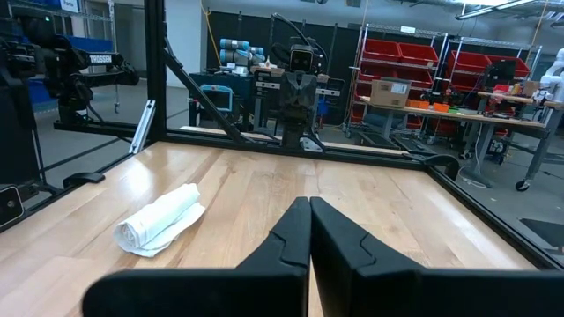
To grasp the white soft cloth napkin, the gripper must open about 2.1 inches.
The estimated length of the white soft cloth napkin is 4.9 inches.
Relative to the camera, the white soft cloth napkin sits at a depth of 13.3 inches.
